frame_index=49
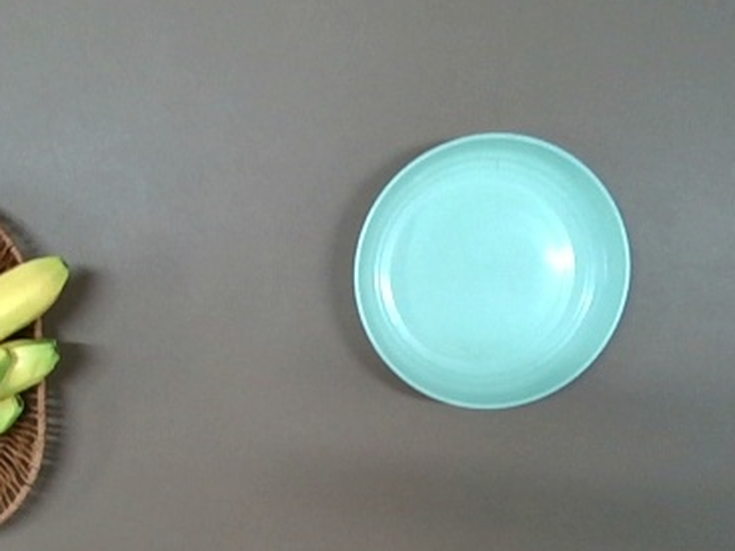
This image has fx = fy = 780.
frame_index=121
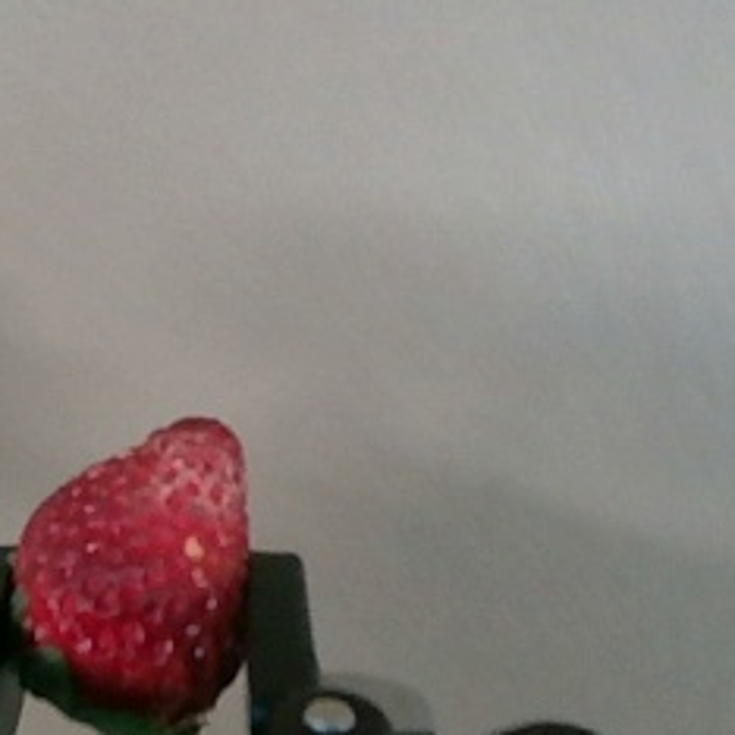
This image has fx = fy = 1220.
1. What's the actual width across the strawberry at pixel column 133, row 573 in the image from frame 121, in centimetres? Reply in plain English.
Looks like 2.8 centimetres.
